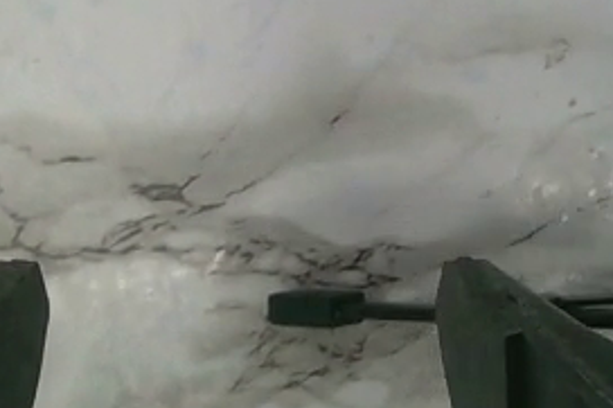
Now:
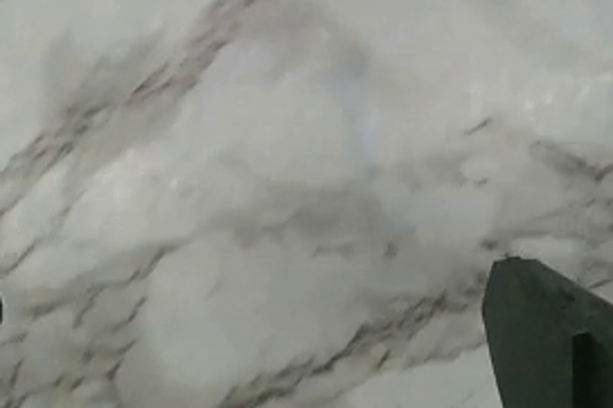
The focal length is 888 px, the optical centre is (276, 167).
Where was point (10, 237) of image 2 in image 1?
out of view
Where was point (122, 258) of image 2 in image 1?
out of view
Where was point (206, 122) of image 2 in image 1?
out of view
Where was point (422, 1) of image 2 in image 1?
out of view
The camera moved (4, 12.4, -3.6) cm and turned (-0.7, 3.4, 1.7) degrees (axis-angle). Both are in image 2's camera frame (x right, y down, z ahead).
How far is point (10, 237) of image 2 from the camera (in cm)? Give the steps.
In image 1: out of view, so can't triangulate
Estimated depth ≈ 26.1 cm
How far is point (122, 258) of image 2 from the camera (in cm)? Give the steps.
In image 1: out of view, so can't triangulate
Estimated depth ≈ 25.7 cm
